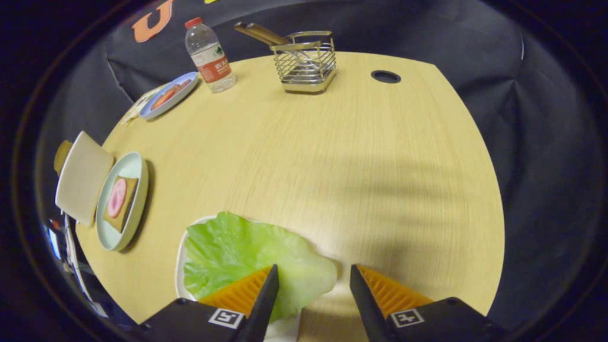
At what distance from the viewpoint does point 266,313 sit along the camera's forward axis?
7.7cm

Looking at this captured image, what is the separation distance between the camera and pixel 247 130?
0.261 m

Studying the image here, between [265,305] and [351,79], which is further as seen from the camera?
[351,79]

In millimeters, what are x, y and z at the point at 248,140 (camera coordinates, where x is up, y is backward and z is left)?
(48, -248, 75)

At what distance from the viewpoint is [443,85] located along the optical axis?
26.6 cm

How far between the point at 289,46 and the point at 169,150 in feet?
0.937

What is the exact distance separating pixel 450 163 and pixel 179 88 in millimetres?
651

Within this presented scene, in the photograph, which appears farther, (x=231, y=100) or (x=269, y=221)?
(x=231, y=100)

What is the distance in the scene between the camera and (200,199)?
20.8 cm

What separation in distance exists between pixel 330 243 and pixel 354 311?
0.075 meters

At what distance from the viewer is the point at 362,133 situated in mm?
217

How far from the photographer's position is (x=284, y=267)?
13.4 cm

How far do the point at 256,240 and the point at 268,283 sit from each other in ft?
0.179

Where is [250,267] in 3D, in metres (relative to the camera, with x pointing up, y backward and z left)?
(-0.095, -0.141, 0.049)

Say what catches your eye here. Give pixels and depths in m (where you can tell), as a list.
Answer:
- toaster (83, 176)
- pink round slice (116, 198)
- pale plate (132, 164)
- water bottle (209, 55)
- white tray (179, 265): 0.151 m
- leafy greens (242, 259): 0.145 m

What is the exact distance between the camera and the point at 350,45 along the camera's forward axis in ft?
1.562

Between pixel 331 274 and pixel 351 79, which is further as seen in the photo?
pixel 351 79

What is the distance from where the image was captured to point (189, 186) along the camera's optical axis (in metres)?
0.225
